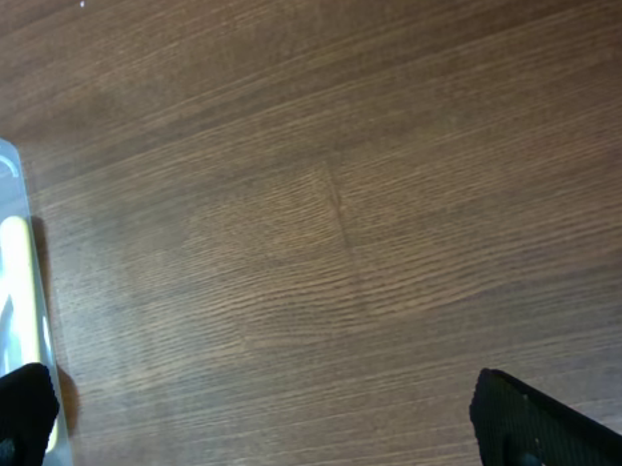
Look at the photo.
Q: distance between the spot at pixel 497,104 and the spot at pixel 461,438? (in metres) 0.187 metres.
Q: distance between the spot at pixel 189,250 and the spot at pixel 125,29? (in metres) 0.168 metres.
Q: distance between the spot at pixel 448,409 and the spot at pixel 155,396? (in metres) 0.172 metres.
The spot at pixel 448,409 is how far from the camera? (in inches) 9.6 inches.
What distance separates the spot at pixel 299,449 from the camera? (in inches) 9.8 inches.
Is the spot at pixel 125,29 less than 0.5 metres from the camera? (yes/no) Yes.
